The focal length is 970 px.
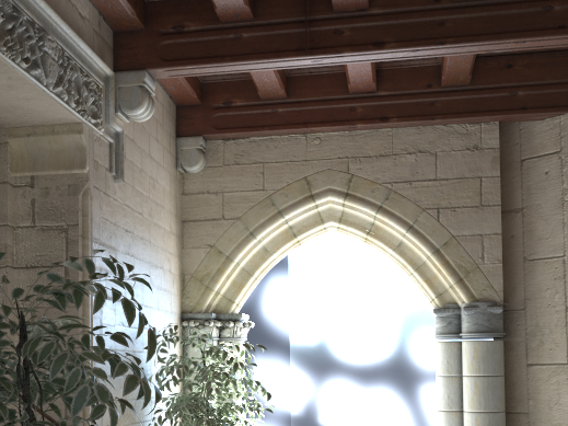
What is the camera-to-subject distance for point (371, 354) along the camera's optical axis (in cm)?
830

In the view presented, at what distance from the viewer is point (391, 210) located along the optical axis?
6599mm

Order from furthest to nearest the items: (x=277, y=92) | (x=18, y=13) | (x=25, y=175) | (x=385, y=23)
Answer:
(x=277, y=92)
(x=385, y=23)
(x=25, y=175)
(x=18, y=13)

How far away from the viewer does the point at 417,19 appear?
510 cm

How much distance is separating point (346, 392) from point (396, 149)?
254 cm

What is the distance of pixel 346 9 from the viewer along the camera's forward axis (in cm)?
512

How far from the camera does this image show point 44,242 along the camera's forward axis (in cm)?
471

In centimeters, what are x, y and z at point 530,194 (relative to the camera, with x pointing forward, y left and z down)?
(661, -160, -11)

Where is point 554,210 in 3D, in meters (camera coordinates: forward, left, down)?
(6.45, -1.71, 0.00)

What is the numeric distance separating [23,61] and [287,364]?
4993mm

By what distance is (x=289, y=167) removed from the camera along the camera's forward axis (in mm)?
6723

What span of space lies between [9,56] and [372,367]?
17.1 feet

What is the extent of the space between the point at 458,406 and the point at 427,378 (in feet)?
5.75

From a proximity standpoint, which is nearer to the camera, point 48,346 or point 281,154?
point 48,346

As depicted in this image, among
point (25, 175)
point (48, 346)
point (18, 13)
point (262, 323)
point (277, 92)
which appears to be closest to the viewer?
point (48, 346)

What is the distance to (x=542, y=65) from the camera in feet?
21.3

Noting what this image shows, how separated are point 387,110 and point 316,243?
86.0 inches

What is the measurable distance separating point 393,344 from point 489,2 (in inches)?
152

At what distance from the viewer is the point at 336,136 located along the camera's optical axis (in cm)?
672

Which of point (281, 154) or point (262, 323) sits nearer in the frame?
point (281, 154)

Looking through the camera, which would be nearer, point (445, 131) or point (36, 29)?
point (36, 29)

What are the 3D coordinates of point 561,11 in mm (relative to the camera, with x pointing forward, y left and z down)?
(5023, -1333, -960)

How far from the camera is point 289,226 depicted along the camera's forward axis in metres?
6.79
